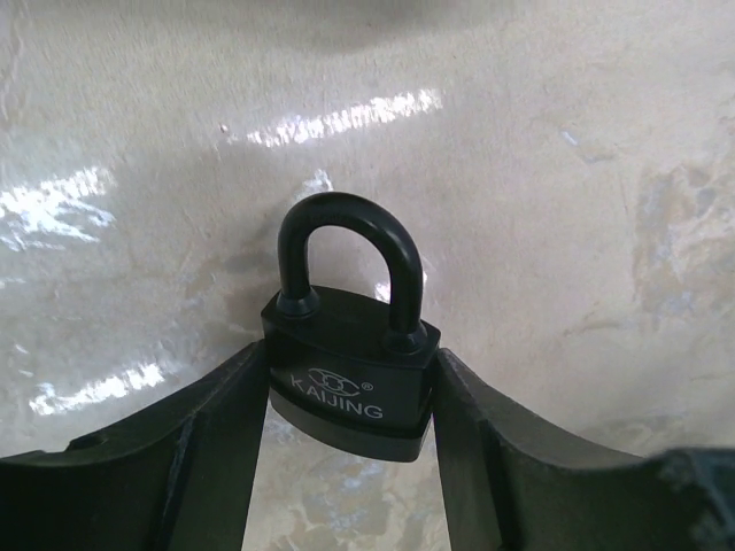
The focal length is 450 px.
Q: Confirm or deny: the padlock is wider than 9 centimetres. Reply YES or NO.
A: NO
